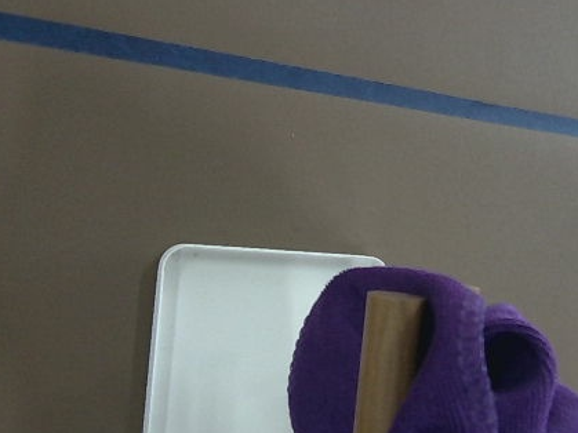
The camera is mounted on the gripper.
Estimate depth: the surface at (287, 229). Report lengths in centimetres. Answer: 29.4cm
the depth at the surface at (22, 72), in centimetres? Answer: 25.0cm
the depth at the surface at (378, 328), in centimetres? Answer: 15.8cm
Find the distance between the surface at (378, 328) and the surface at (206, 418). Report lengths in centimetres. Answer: 15.0cm
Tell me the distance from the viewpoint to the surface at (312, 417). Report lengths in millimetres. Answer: 187mm
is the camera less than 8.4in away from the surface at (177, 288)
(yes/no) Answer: no
